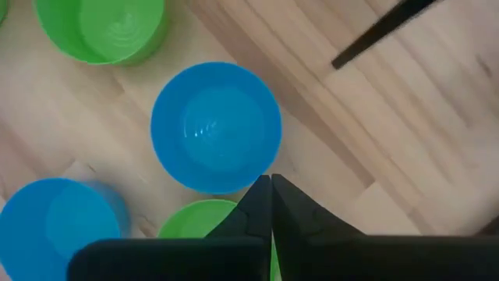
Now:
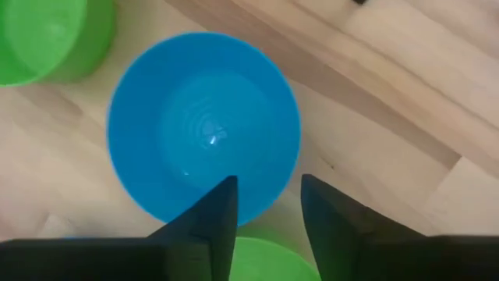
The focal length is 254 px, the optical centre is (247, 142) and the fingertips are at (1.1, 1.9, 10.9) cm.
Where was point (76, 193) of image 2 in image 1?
[101, 149]
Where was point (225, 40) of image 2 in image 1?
[246, 73]
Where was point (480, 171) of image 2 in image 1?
[384, 192]
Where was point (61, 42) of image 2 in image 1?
[118, 36]
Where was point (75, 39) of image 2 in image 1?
[143, 45]
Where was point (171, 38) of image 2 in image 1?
[213, 63]
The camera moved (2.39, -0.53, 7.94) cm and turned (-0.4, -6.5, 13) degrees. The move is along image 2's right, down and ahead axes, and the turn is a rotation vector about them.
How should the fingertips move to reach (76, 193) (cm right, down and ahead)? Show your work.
Match in image 1: (101, 149)
Lens distortion: small
Without the rotation = (101, 149) rotated by (0.4, 6.5, -13) degrees = (142, 175)
Shift in x = 142 - 76 = 66 px
Pixels from centre = 142 - 247 = -105 px
Depth = (focal length * move right - pixels from centre * move ahead) / shift = (254 * 2.39 - (-105) * 7.94) / 66 = (607.06 - (-833.7)) / 66 = 1440.76 / 66 = 21.8 cm
Right of the camera ~ -14.9 cm
Down from the camera ~ 4.5 cm
From the fingertips = (right, down, depth) - fingertips = (-14.9, 4.5, 21.8) - (1.1, 1.9, 10.9) = (-16.0, 2.6, 10.9) cm
Between the fingers? no
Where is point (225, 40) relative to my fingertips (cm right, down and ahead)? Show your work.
Match in image 1: (246, 73)
Lens distortion: small
Without the rotation = (246, 73) rotated by (0.4, 6.5, -13) degrees = (259, 70)
Shift in x = 259 - 225 = 34 px
Pixels from centre = 259 - 247 = 12 px
Depth = (focal length * move right - pixels from centre * move ahead) / shift = (254 * 2.39 - 12 * 7.94) / 34 = (607.06 - 95.28) / 34 = 511.78 / 34 = 15.1 cm
Right of the camera = (x - centre x) * depth / focal length = (225 - 247) * 15.1 / 254 = -1.3 cm
Down from the camera = (y - centre y) * depth / focal length = (40 - 142) * 15.1 / 254 = -6.1 cm
From the fingertips = (right, down, depth) - fingertips = (-1.3, -6.1, 15.1) - (1.1, 1.9, 10.9) = (-2.4, -8.0, 4.2) cm
Between the fingers? no
